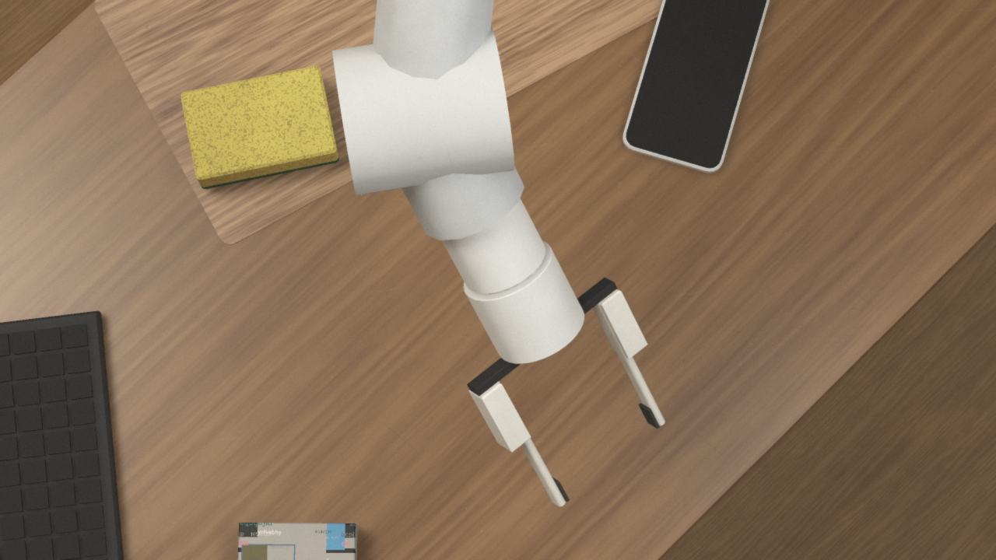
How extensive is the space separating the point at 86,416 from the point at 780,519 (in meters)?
0.895

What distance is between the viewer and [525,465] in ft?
5.136

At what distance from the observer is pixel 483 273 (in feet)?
4.184

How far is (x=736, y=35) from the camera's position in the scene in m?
1.619

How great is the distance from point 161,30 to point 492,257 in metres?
0.470

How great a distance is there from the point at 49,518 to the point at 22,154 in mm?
275

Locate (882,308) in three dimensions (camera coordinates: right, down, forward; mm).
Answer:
(284, 21, 1589)

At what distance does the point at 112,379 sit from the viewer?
1.576 meters

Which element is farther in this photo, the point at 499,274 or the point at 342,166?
the point at 342,166

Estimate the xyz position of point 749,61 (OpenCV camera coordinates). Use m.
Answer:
(0.189, -0.164, 1.615)

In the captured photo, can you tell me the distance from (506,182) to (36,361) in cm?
47.4

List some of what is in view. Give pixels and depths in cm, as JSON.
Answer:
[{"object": "sponge", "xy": [259, 127], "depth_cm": 157.8}]

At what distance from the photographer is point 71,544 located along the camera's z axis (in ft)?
5.038

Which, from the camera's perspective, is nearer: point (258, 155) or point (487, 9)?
point (487, 9)

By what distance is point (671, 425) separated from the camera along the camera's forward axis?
157.2 centimetres

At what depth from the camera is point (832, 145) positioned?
1613 mm

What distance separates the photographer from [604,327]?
4.450 feet
